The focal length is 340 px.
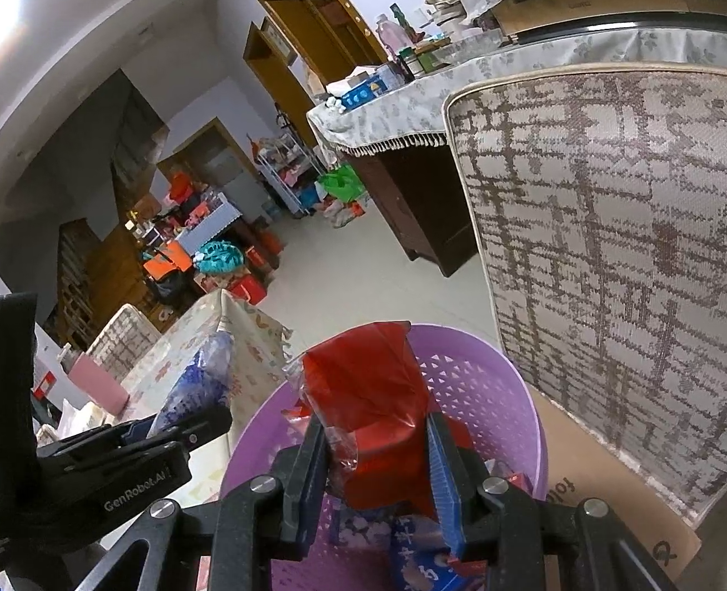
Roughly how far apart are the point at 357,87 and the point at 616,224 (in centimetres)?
117.4

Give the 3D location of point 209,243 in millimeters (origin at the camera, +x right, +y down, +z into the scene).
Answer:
(-1365, -488, 2789)

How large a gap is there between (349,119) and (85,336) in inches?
151.68

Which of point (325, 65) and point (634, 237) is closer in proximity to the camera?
point (634, 237)

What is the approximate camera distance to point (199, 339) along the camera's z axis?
55.1 cm

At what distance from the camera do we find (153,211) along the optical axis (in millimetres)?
2979

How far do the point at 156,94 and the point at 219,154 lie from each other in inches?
55.85

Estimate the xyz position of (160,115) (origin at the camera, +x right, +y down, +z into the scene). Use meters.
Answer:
(-2.881, -2.645, 3.753)

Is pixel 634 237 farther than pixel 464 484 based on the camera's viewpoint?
Yes

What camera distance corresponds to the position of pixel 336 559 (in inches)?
9.24

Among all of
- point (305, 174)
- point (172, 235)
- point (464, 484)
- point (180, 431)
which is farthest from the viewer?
point (305, 174)

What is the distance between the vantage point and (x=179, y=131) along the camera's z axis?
4.075 metres

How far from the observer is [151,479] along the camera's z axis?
0.346ft

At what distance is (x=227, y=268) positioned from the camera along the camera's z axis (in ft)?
8.434

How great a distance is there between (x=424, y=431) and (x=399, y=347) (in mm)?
32

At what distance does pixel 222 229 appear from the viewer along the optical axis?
2.879 m

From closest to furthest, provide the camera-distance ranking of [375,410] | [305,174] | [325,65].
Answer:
[375,410] < [325,65] < [305,174]

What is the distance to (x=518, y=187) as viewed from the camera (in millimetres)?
310

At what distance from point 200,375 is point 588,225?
327 millimetres

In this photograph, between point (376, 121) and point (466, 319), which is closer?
point (376, 121)

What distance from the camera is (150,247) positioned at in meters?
2.679

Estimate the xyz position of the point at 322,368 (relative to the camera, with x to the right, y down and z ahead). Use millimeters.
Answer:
(-14, 25, 116)

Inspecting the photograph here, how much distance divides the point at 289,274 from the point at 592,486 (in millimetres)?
2815
